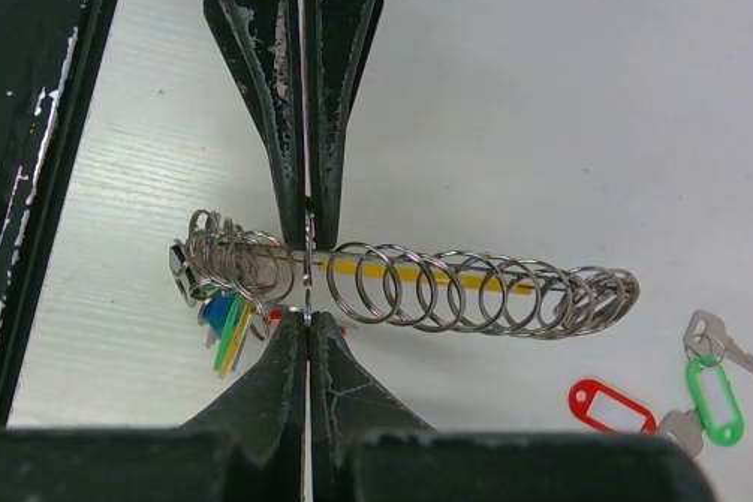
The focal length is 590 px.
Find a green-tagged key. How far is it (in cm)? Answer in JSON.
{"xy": [708, 382], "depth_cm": 30.6}
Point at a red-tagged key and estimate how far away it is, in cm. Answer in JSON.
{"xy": [598, 405], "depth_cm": 29.8}
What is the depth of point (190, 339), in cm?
28.1
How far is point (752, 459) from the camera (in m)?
0.305
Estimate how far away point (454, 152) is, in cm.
31.3
